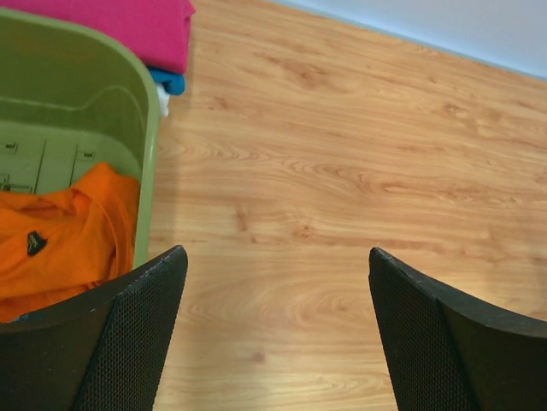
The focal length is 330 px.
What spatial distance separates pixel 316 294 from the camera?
43.7cm

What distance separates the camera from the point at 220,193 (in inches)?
17.47

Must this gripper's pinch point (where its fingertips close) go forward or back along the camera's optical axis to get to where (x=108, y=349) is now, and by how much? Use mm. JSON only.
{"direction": "back", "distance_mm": 68}

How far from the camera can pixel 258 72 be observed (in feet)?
1.750

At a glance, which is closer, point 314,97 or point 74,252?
point 74,252

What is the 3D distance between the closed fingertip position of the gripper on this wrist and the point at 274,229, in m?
0.302

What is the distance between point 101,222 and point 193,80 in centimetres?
27.2

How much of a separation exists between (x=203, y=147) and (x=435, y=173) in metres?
0.397

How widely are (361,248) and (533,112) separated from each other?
58.6 cm

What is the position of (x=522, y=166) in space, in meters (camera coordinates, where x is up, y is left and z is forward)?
(0.083, -0.489, 0.663)

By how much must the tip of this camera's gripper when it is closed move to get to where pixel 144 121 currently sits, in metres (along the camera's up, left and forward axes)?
(0.097, 0.119, 0.146)

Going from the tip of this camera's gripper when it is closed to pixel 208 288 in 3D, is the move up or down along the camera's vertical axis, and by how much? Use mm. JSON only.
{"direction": "down", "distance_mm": 75}

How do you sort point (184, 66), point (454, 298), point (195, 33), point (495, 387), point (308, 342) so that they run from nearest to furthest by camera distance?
point (495, 387) → point (454, 298) → point (184, 66) → point (308, 342) → point (195, 33)

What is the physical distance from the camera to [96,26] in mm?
336

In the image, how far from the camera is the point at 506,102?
28.30 inches

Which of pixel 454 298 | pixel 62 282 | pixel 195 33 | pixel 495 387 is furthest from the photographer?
pixel 195 33

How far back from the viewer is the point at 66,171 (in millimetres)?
371

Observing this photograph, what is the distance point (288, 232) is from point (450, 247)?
10.96 inches

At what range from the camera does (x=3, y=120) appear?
0.360m

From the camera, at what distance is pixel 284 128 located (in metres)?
0.512

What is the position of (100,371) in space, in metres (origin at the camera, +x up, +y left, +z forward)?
(-0.038, 0.042, 0.077)

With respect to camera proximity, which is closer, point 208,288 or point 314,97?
point 208,288

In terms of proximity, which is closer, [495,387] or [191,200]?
[495,387]

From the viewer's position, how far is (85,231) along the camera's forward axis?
299 millimetres

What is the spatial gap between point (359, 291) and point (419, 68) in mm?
475

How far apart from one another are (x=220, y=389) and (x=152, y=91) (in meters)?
0.313

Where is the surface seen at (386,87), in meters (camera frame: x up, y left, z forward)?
(0.223, -0.199, 0.616)
